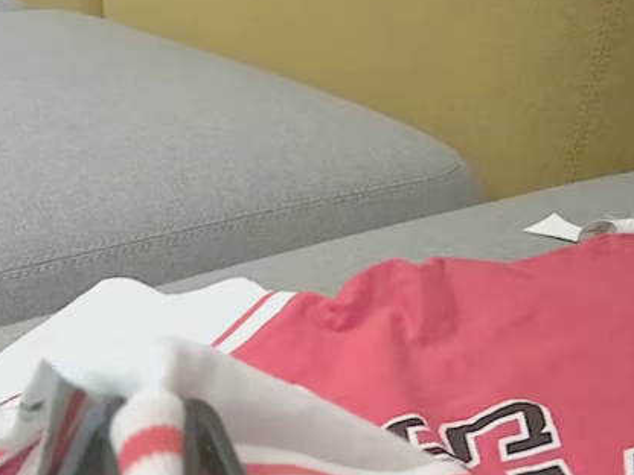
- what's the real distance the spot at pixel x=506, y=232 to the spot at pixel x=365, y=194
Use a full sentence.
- The Euclidean distance from the spot at pixel x=506, y=232 to the spot at pixel x=365, y=194 measures 7.6 inches.
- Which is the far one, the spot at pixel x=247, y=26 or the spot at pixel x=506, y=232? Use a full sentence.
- Between the spot at pixel x=247, y=26 and the spot at pixel x=506, y=232, the more distant from the lens is the spot at pixel x=247, y=26.
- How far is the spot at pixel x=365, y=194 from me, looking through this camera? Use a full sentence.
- In camera coordinates, the spot at pixel x=365, y=194 has a depth of 24.6 inches.
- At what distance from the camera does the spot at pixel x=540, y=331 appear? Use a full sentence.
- The spot at pixel x=540, y=331 lies at roughly 12.3 inches from the camera.
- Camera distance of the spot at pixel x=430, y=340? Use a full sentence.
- In camera coordinates, the spot at pixel x=430, y=340 has a depth of 11.8 inches.
